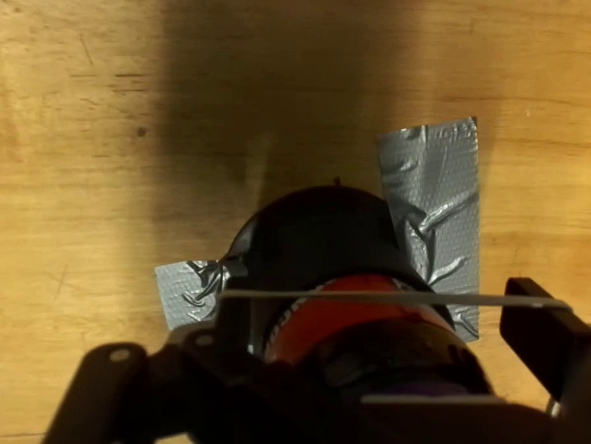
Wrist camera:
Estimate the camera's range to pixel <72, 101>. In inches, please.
8.0
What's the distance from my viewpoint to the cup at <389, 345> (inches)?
5.1
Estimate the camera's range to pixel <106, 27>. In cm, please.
19.5
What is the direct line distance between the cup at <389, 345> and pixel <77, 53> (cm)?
17.0
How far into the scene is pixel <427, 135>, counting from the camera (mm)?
227
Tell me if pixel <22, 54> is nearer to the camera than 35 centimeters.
yes
